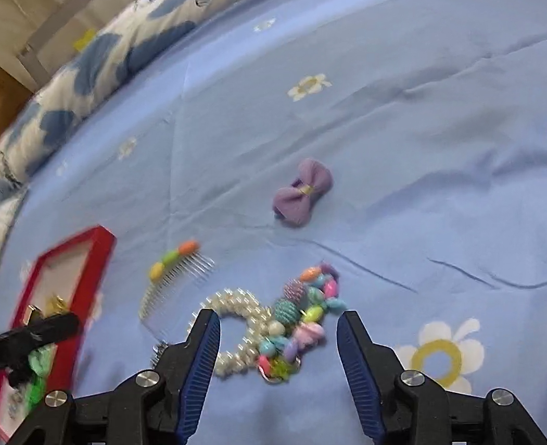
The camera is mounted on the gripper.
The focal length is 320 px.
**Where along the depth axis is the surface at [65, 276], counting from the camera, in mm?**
about 373mm

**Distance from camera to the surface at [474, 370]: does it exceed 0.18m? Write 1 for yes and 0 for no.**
0

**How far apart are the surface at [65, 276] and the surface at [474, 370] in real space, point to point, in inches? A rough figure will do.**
about 18in

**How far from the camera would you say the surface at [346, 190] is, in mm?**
about 224mm

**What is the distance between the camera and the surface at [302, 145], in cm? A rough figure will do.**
about 28cm

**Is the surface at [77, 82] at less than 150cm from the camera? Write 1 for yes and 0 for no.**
1

